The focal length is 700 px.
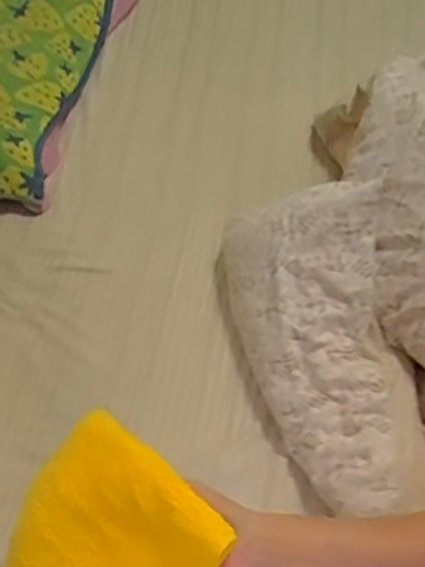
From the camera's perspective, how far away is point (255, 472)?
3.446ft

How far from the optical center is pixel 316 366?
40.36 inches

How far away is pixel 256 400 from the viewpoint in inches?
42.60

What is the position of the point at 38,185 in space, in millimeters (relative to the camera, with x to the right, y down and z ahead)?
(-307, -166, 1352)

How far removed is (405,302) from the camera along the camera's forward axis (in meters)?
1.013

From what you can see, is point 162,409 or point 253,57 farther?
point 253,57

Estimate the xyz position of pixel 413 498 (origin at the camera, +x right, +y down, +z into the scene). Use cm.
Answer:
(26.5, 28.3, 87.2)

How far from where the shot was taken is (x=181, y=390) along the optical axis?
1.145 m

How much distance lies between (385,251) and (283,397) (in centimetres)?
27.0

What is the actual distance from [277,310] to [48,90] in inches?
26.70

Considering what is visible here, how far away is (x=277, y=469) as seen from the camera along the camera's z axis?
103.7 centimetres

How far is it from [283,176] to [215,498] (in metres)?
1.244

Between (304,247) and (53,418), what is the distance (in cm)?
47.1

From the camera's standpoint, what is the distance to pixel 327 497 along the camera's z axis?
3.049 ft

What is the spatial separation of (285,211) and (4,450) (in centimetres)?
55.7

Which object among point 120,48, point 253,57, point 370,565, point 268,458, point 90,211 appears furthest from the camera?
point 253,57

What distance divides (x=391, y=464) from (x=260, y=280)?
35.6 cm

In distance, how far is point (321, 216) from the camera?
41.97 inches

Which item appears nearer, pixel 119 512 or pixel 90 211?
pixel 119 512

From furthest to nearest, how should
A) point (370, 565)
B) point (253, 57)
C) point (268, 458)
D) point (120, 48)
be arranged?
point (253, 57) > point (120, 48) > point (268, 458) > point (370, 565)

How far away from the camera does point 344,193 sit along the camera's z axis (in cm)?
105.4

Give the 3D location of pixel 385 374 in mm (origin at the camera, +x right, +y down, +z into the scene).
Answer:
(261, 137, 1027)

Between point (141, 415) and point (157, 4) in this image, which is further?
point (157, 4)
